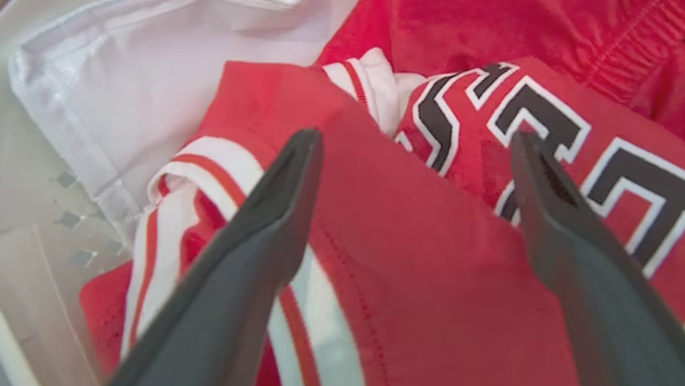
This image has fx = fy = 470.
Prompt: what is distance of the jersey at (655, 211) to the camera
Response: 0.105 meters

Prompt: Estimate how far from the lens pixel (500, 2) is.
Response: 0.148 meters

Prompt: Pixel (493, 184) is it farther from camera than pixel (266, 193)?
Response: yes

Prompt: how far away is pixel (255, 280) from the camera in this shot
Response: 0.077 meters

Prompt: Find the distance between pixel (255, 280) and pixel (500, 2).
Response: 0.124 meters

Prompt: Which is closest to the camera between pixel (273, 195) and pixel (213, 18)?
Response: pixel (273, 195)

